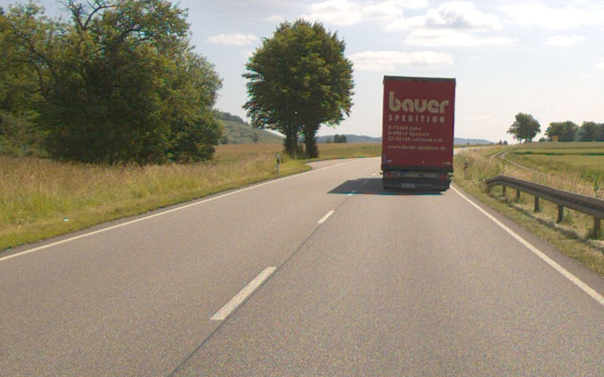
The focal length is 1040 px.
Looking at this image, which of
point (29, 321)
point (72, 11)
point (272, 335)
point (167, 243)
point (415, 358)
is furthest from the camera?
point (72, 11)

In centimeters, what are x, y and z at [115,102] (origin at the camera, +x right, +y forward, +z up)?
(-806, 4614, 358)

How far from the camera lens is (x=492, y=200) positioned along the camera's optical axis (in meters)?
30.2

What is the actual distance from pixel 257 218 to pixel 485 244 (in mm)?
6718

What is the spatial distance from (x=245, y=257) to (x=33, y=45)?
113 feet

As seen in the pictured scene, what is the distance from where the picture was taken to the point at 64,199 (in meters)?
25.4

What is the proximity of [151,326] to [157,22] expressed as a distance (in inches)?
1554

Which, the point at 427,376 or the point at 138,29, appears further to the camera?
the point at 138,29

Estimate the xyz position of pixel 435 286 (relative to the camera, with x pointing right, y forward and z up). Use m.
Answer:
(1.50, 11.57, -1.05)

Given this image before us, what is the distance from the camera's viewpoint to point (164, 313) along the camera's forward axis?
32.3ft

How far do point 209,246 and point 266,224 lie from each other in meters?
4.29

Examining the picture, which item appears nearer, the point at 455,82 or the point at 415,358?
the point at 415,358

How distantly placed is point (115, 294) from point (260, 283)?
161 cm

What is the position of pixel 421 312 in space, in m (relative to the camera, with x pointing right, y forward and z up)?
(1.13, 9.79, -1.12)

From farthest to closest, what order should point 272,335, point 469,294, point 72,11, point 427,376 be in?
point 72,11 → point 469,294 → point 272,335 → point 427,376

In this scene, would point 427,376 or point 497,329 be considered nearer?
point 427,376

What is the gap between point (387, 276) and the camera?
495 inches

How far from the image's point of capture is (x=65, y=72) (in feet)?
163

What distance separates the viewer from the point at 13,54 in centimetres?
4788

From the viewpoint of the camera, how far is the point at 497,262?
14124mm

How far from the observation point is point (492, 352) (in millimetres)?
7757

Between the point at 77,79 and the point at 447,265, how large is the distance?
1356 inches

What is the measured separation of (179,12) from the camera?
47636mm
